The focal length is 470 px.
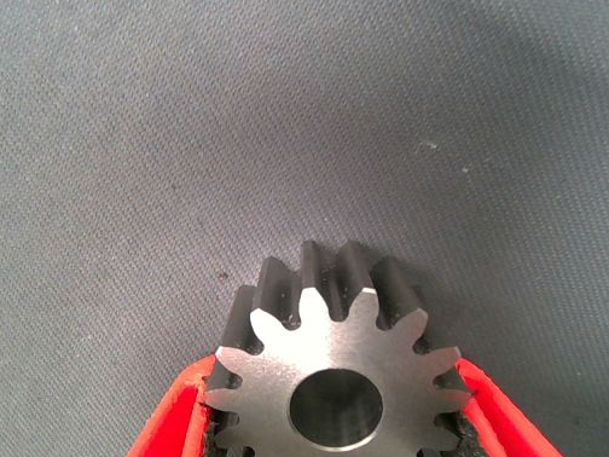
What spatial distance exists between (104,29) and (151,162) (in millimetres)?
25

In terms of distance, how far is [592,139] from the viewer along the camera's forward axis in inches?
3.51

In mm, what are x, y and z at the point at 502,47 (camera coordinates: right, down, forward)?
(35, -32, 86)

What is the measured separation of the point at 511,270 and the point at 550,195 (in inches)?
0.63

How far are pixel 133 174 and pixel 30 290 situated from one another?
0.035 m

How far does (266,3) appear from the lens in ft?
0.276

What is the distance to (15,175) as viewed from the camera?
91mm

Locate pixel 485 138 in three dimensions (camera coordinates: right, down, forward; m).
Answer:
(0.033, -0.017, 0.089)

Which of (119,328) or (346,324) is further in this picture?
(119,328)

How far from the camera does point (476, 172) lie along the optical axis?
90mm

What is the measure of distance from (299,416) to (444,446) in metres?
0.025

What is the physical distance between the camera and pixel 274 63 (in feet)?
0.282

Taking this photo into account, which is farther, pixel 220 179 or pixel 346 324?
pixel 220 179

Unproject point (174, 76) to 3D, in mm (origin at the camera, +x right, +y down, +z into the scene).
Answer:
(-24, -28, 87)

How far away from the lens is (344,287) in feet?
0.261

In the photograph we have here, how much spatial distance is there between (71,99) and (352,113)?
5.3 centimetres

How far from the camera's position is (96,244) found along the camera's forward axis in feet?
0.309

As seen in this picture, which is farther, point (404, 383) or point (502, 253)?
point (502, 253)

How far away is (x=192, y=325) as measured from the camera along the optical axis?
0.321 ft

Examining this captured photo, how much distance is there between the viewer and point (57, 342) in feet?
0.325
